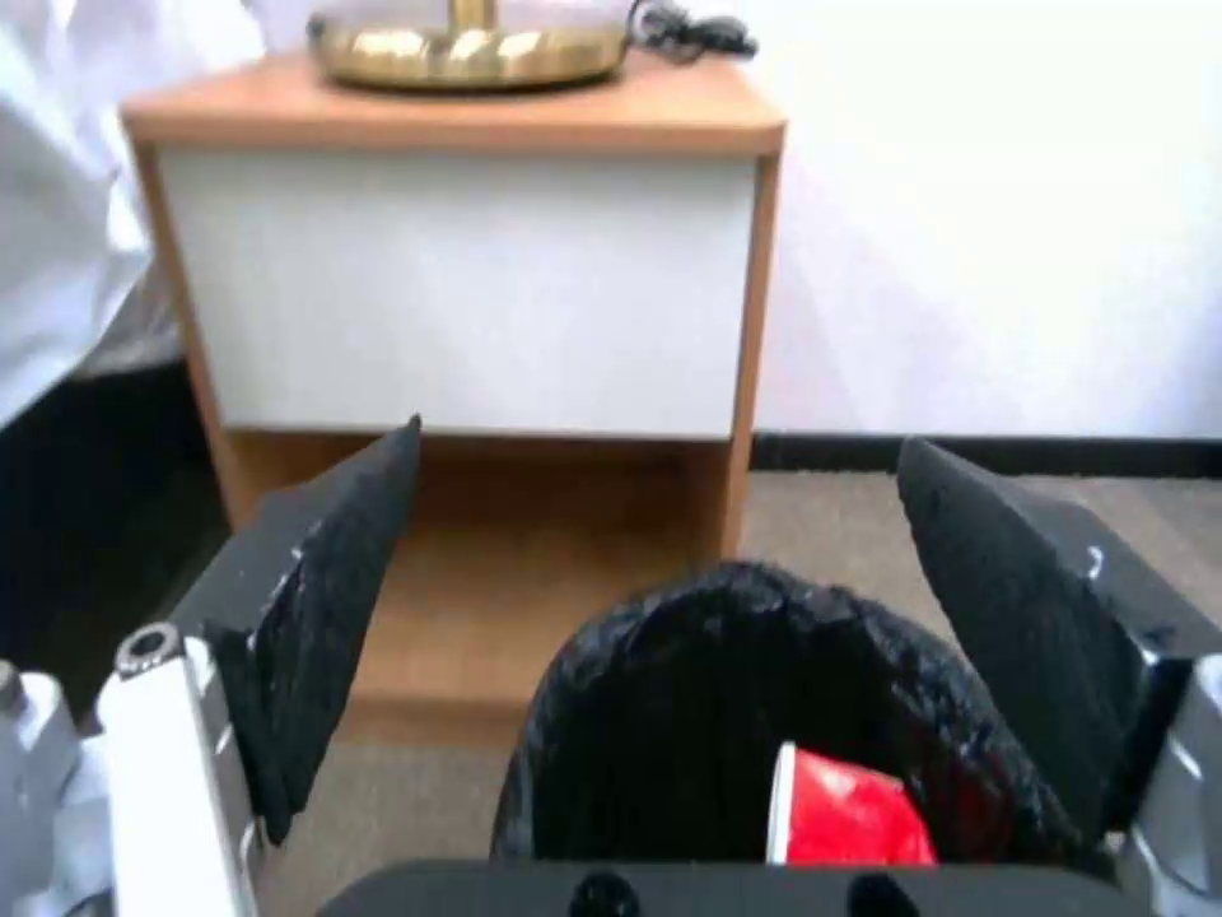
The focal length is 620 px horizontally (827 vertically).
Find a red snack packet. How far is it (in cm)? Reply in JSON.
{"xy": [838, 813], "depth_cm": 35.4}
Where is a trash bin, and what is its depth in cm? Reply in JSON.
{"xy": [663, 711], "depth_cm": 38.2}
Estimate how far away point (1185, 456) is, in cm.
91.9
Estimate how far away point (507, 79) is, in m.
0.383
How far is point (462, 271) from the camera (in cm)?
38.6
